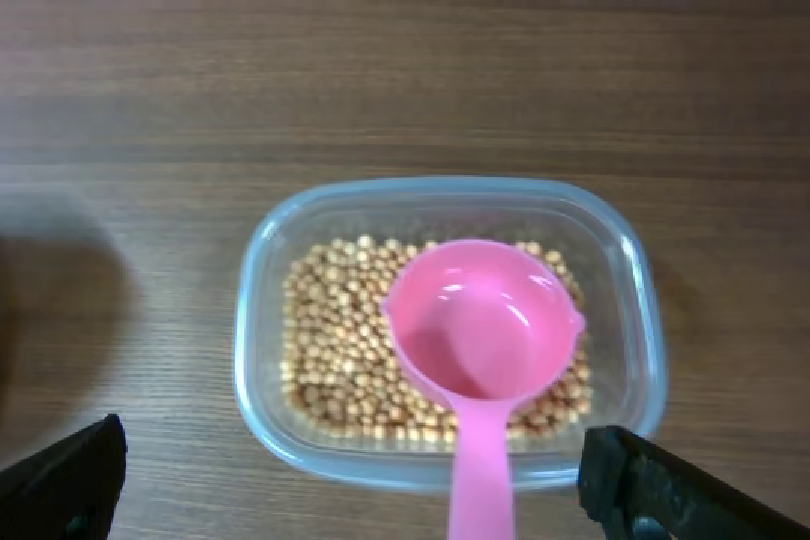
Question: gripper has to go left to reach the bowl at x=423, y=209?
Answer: No

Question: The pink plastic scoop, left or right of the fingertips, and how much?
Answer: Right: 54 mm

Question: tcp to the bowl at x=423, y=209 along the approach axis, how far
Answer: 130 mm

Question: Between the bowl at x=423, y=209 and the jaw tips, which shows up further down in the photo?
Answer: The jaw tips

